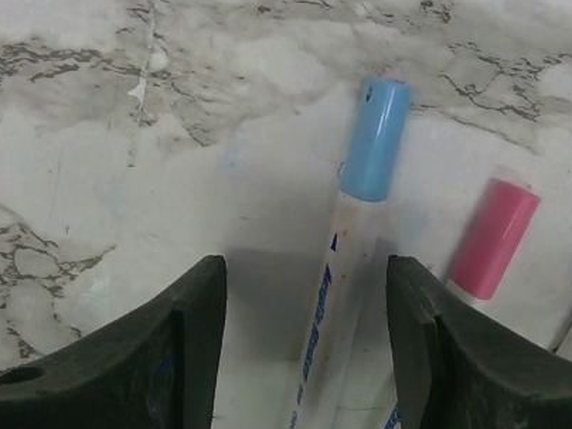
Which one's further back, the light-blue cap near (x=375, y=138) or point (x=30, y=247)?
point (x=30, y=247)
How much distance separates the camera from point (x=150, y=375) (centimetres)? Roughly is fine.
approximately 9 centimetres
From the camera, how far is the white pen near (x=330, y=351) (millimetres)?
approximately 154 millimetres
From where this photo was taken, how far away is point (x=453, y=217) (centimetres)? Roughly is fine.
approximately 15 centimetres
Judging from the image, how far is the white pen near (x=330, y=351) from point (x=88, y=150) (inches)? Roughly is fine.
approximately 3 inches
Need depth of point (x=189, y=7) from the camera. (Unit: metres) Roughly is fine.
approximately 0.14 metres
